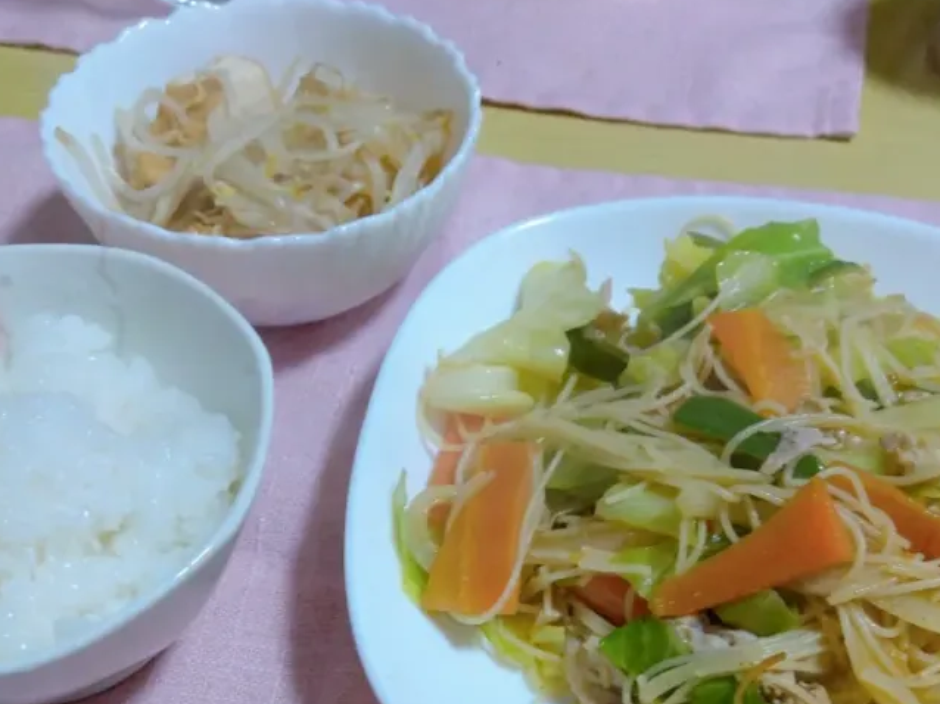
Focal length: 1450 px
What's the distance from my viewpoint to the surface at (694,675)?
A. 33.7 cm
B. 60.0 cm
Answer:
A
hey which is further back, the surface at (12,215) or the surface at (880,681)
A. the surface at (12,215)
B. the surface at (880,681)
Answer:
A
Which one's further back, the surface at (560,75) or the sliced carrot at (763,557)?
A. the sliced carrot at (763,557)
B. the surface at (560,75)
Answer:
B
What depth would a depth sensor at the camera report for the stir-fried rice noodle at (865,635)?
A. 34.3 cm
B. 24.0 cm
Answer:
A
